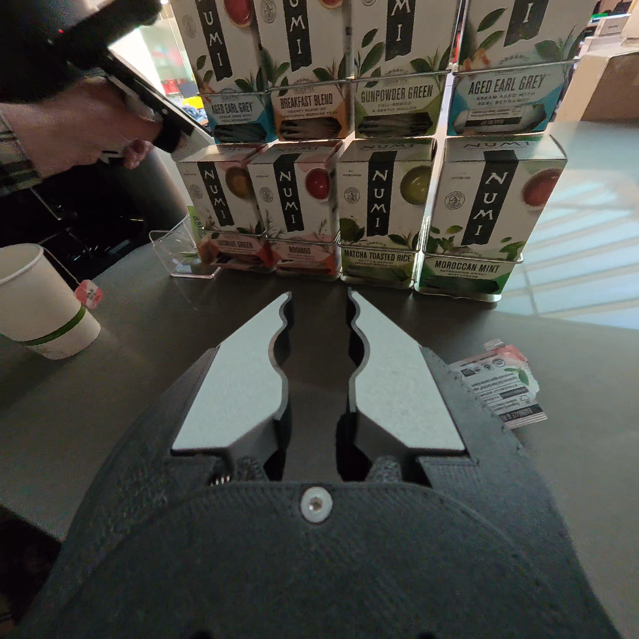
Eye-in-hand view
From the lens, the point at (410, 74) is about 24.6 cm away.
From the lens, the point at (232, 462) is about 6.3 cm away.
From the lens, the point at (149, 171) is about 46.4 cm away.
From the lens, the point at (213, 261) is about 38.4 cm away.
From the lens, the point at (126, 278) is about 42.0 cm away.
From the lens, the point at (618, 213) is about 39.7 cm away.
